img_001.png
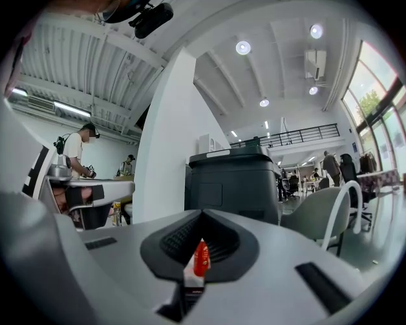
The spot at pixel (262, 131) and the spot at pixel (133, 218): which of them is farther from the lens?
The spot at pixel (262, 131).
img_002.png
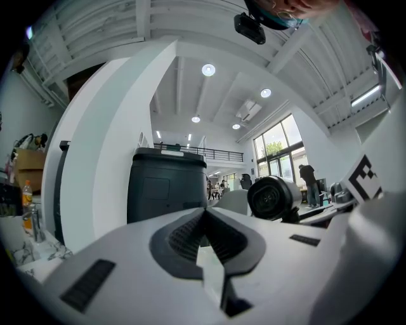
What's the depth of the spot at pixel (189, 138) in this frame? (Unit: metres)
Around 6.03m.
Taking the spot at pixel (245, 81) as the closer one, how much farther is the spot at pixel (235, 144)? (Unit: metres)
Around 3.27m.
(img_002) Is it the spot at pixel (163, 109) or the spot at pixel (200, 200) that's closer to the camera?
The spot at pixel (200, 200).
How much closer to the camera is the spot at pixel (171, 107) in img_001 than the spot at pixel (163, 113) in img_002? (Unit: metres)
4.83m.
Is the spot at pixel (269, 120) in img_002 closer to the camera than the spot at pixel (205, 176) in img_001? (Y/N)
N.
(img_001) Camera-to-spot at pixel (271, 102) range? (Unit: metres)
Around 4.06m.
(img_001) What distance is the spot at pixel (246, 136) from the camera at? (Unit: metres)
Around 5.49m.
